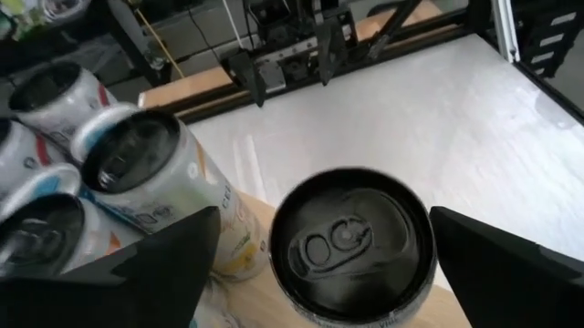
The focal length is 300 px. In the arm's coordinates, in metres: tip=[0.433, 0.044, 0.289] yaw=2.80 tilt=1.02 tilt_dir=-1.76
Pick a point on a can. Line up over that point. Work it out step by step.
Can: pixel (351, 245)
Going straight down, the gripper lands at: (321, 218)
Error right in the image ≈ 0.009 m
Error up in the image ≈ -0.012 m
Image right, in the arm's axes = (cos(yaw), sin(yaw)) = (cos(2.80), sin(2.80)) = (-0.942, 0.335)
Image up, in the arm's axes = (-sin(yaw), cos(yaw)) = (-0.335, -0.942)
Move = error right * image right + error up * image up = 0.009 * (-0.942, 0.335) + (-0.012) * (-0.335, -0.942) = (-0.004, 0.014) m
New position = tip + move = (0.433, 0.044) + (-0.004, 0.014) = (0.429, 0.058) m
Length of the move = sqrt((-0.004)^2 + 0.014^2) = 0.015 m
Lined up already (within 0.02 m)? 0.015 < 0.02, so yes
